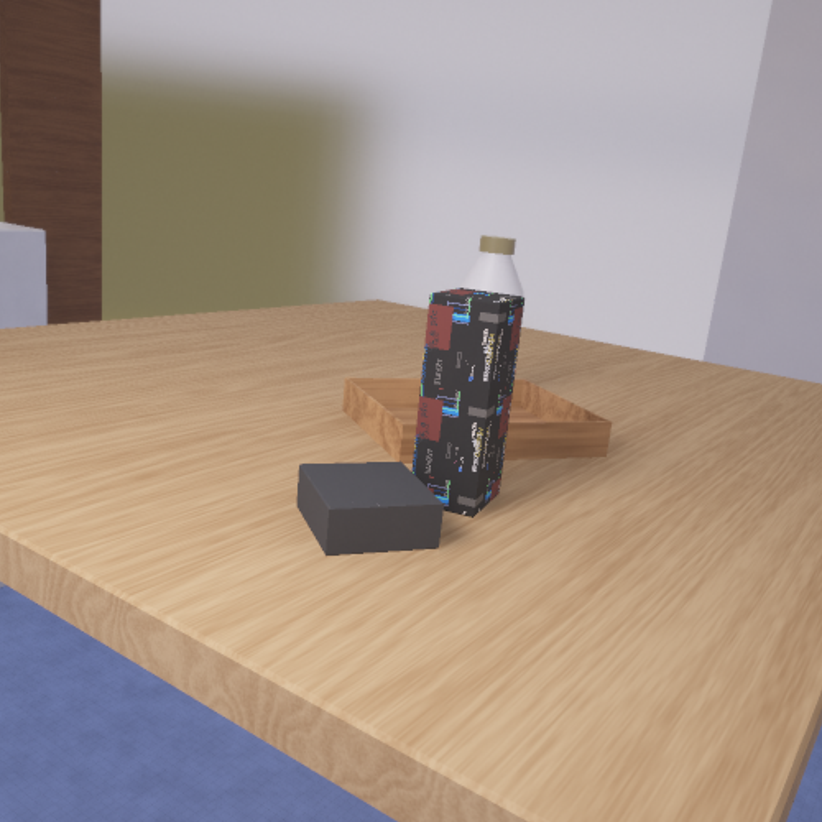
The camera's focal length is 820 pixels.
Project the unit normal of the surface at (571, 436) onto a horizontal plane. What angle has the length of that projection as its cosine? 0°
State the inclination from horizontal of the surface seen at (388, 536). 90°
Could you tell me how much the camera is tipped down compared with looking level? 15°
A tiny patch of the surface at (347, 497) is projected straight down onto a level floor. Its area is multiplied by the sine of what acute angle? 90°
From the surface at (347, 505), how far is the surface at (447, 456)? 3 inches
